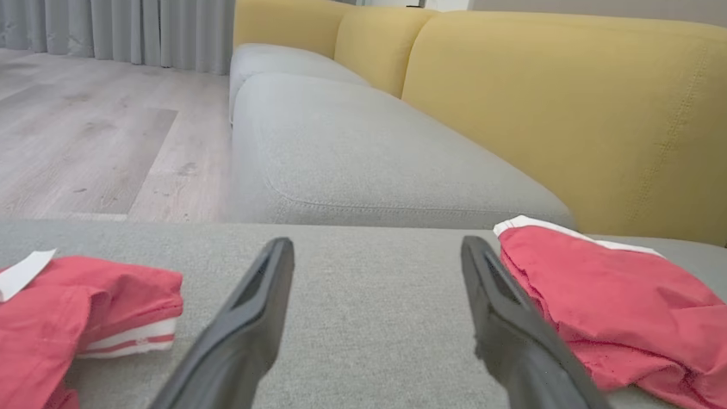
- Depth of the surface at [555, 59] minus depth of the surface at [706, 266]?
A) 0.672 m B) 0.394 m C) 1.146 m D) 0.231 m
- B
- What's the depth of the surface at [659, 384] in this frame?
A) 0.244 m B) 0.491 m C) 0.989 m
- A
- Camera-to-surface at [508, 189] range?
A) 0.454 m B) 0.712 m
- B
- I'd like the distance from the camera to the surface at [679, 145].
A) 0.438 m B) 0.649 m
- B
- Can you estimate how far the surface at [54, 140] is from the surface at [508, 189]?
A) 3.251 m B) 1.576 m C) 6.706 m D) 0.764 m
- B
